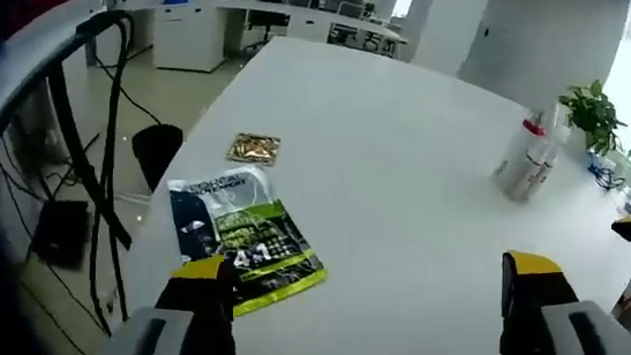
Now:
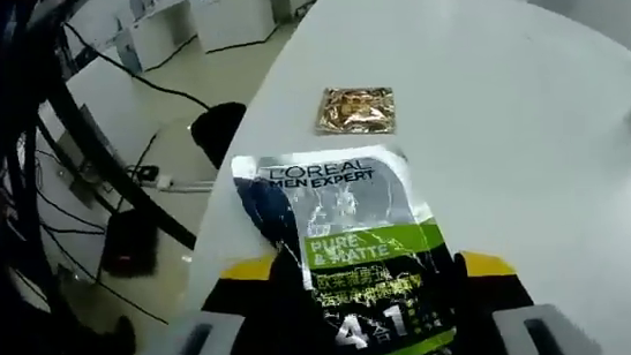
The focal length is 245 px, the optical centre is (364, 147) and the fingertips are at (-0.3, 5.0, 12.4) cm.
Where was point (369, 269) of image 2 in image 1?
[247, 228]
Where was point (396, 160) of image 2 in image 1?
[261, 174]
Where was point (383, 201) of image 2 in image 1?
[251, 195]
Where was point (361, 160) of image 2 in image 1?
[240, 174]
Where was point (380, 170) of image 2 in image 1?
[249, 179]
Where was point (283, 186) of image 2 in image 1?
[198, 193]
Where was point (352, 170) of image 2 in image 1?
[234, 180]
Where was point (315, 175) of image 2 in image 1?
[214, 185]
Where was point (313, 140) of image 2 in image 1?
[223, 163]
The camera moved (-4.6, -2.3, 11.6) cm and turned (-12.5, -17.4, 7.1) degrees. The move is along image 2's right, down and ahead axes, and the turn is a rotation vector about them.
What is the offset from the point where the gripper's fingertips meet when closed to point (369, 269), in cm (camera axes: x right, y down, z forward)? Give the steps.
In image 1: (247, 228)
Lens distortion: too large to triangulate
Estimated depth ≈ 10.4 cm
Right of the camera ≈ 0.2 cm
Down from the camera ≈ 5.6 cm
Offset = (right, down, depth) - fingertips = (0.2, 5.6, 10.4) - (-0.3, 5.0, 12.4) = (0.5, 0.6, -2.0) cm
Would closing now pinch that exact spot? yes
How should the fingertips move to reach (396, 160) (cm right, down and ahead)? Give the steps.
In image 1: (261, 174)
Lens distortion: too large to triangulate
Estimated depth ≈ 15.8 cm
Right of the camera = (x - centre x) · depth / focal length = (396 - 364) · 15.8 / 245 = 2.1 cm
Down from the camera = (y - centre y) · depth / focal length = (160 - 147) · 15.8 / 245 = 0.8 cm
Offset = (right, down, depth) - fingertips = (2.1, 0.8, 15.8) - (-0.3, 5.0, 12.4) = (2.4, -4.2, 3.4) cm
Would closing now pinch that exact spot? no
